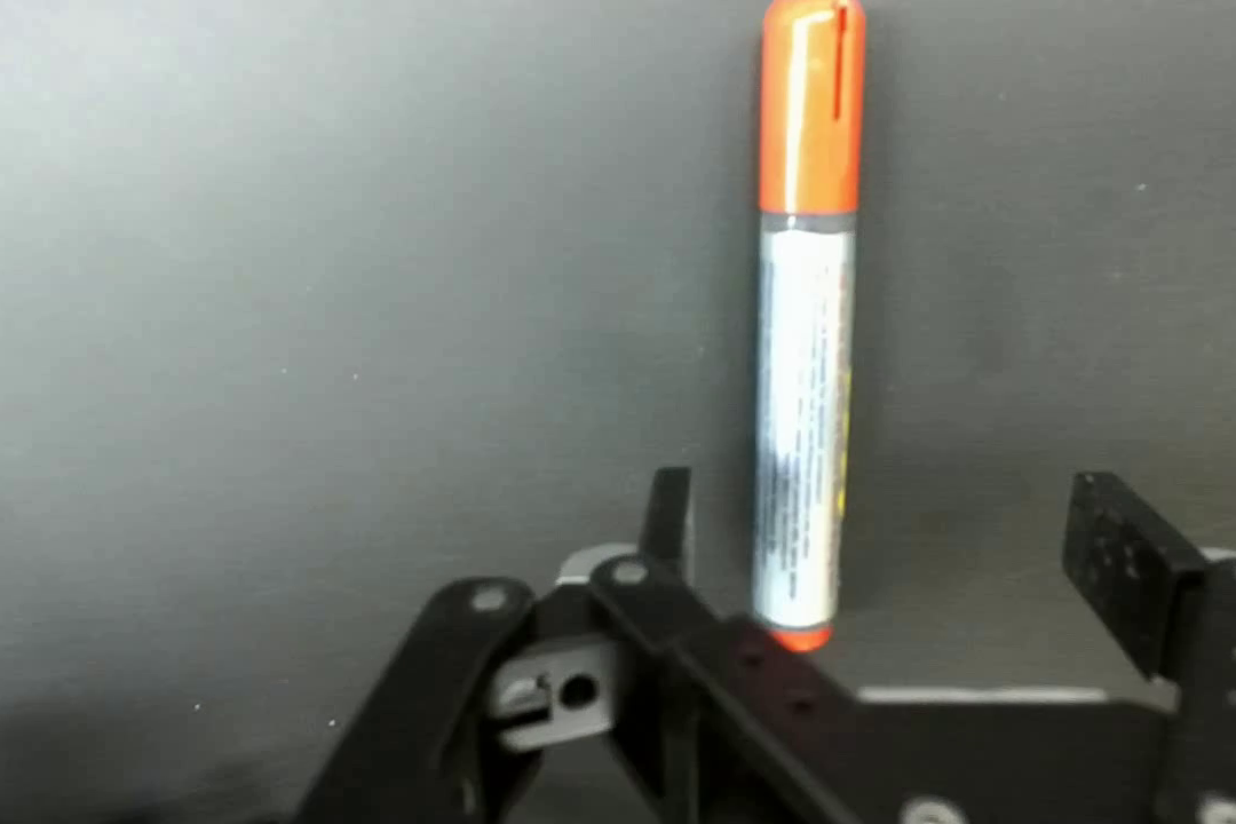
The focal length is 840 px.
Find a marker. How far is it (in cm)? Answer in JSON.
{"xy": [801, 402], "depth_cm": 16.4}
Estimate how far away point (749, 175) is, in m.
0.165
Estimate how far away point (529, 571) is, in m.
0.195
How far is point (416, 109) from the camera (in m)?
0.161
